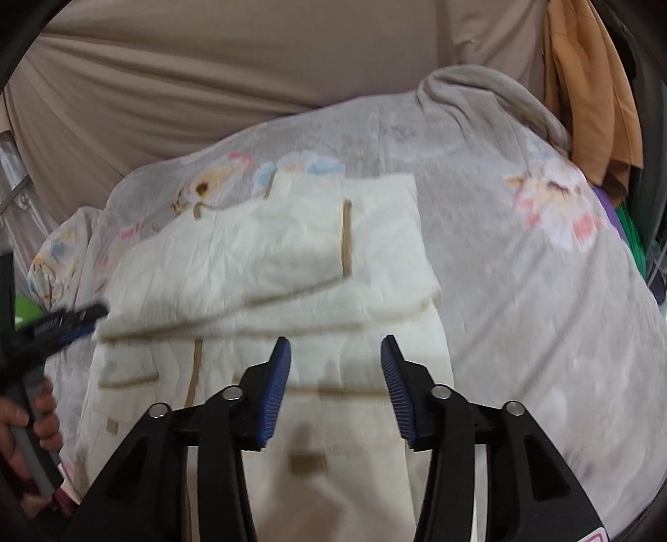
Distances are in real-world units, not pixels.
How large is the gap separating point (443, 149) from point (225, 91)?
493 millimetres

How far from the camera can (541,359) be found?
0.592 ft

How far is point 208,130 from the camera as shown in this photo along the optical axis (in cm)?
52.7

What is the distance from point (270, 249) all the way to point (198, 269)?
0.095 m

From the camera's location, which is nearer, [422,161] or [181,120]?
[422,161]

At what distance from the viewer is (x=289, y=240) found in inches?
9.84

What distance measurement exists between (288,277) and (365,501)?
0.204 meters

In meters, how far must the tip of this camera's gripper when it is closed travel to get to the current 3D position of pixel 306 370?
0.107

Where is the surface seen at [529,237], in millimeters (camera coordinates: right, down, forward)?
(247, -55, 259)

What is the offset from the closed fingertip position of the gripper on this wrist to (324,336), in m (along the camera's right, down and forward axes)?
(-0.011, 0.015, 0.106)

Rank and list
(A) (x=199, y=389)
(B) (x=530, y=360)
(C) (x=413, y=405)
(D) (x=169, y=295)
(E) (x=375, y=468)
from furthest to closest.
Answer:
(D) (x=169, y=295), (A) (x=199, y=389), (B) (x=530, y=360), (E) (x=375, y=468), (C) (x=413, y=405)

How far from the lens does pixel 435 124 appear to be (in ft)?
1.316

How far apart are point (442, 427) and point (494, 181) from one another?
15.57 inches

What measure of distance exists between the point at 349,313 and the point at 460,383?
0.118m

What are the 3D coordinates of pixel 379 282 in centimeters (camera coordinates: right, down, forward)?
(3.9, 0.1, 22.7)

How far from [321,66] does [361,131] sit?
20.2 centimetres

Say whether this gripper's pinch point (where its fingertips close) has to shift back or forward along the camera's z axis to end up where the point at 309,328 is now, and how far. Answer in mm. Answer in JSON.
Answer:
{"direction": "forward", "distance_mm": 104}

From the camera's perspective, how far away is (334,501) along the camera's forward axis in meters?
0.142

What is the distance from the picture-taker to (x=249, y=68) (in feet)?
1.310

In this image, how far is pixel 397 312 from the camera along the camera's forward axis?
21.9 cm

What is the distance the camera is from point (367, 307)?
0.725 feet

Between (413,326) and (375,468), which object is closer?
(375,468)

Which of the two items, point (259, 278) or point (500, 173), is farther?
point (500, 173)

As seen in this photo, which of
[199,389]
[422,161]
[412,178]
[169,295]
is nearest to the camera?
[199,389]

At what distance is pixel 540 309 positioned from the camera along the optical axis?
20.8 cm

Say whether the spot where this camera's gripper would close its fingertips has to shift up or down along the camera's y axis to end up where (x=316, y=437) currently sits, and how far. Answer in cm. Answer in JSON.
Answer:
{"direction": "down", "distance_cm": 8.9}

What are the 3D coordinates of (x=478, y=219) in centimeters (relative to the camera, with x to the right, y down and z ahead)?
(18.6, -8.1, 29.6)
